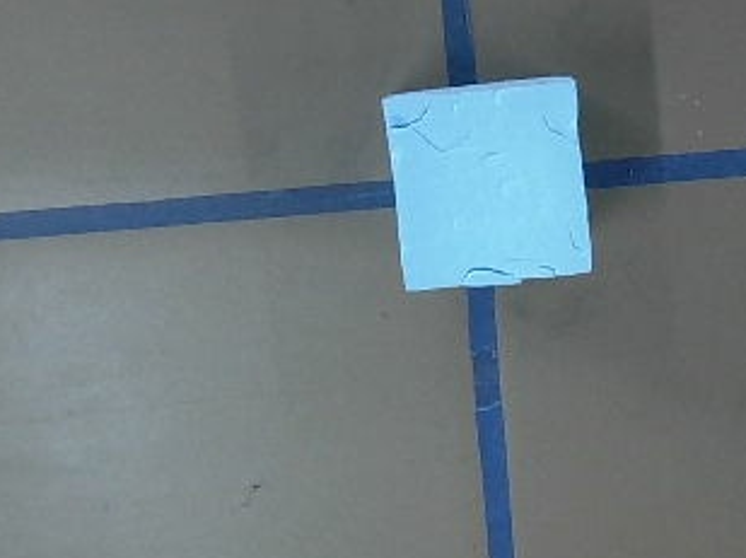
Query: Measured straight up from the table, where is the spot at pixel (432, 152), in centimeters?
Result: 6.0 centimetres
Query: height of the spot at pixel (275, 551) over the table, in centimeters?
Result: 0.0 centimetres
